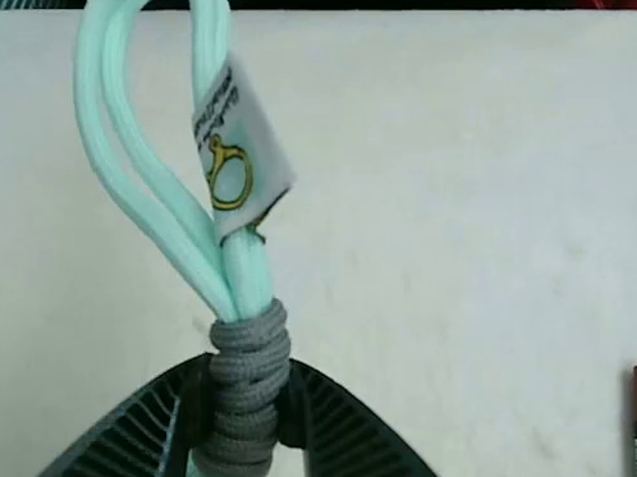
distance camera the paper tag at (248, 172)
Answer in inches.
approx. 4.6 inches
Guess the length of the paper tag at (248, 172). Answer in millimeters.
approx. 32 millimeters
